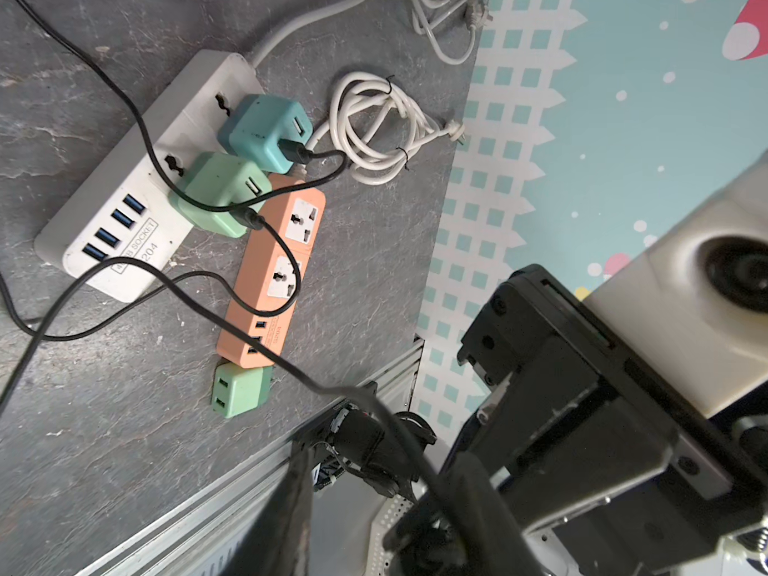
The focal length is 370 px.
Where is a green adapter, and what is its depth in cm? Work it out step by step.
Position in the image: (240, 386)
Endpoints: (213, 388), (269, 393)
Size in pixels = sqrt((269 - 213)^2 + (393 - 388)^2) = 56 px
Physical size: about 4.9 cm
Depth = focal length * physical size / size in pixels = 370 * 4.9 / 56 = 32.4 cm
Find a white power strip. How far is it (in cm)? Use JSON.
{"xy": [118, 217], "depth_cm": 20.3}
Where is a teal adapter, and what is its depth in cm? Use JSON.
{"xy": [266, 120], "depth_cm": 22.6}
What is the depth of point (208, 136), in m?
0.234
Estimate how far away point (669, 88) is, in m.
0.582
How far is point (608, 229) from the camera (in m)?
0.635
